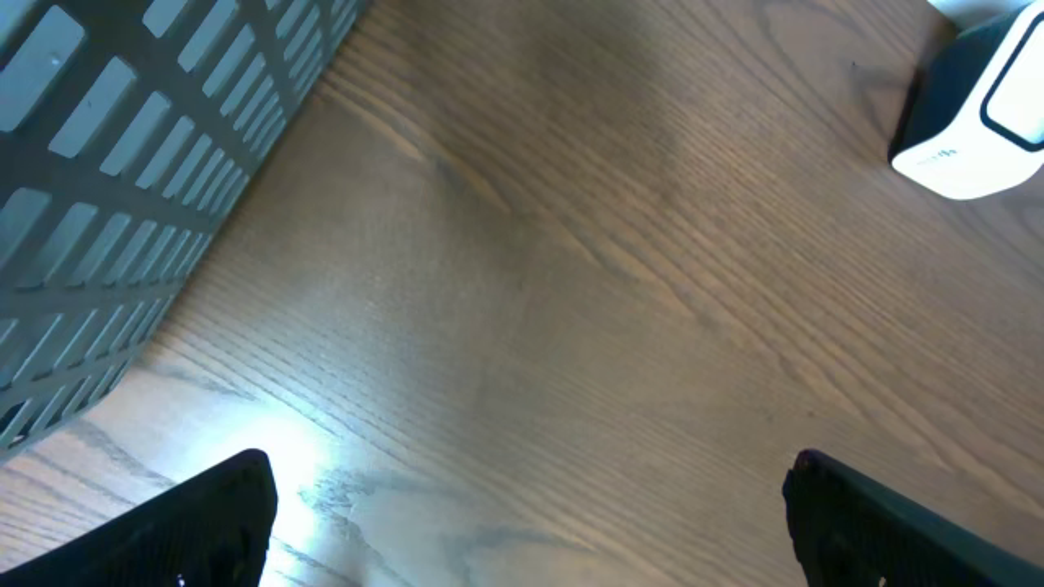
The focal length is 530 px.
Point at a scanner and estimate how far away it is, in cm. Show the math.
Pixel: (979, 98)
Endpoints: (966, 31), (966, 199)
Span in the image = 199 - 31 = 168 px
Real span ≈ 13.2 cm
Depth = focal length × real span / span in the image = 530 × 13.2 / 168 = 41.6 cm
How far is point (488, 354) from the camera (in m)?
0.362
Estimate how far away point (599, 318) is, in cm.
38.1
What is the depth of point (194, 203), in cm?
23.2
